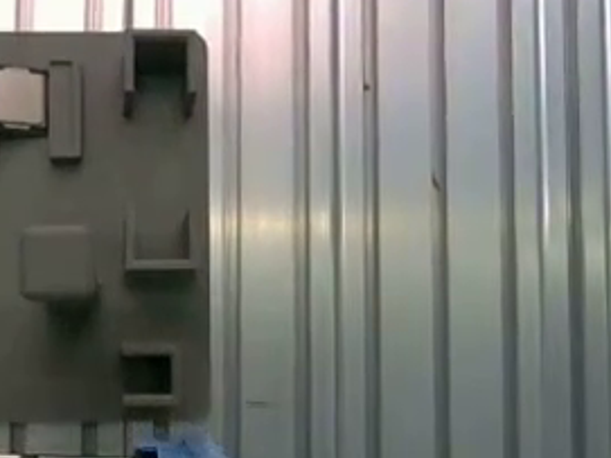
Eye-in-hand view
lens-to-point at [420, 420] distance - 513 millimeters
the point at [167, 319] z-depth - 488 millimeters
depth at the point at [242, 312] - 504 millimeters
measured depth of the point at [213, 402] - 492 millimeters
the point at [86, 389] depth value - 473 millimeters
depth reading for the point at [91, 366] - 476 millimeters
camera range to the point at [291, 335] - 507 millimeters
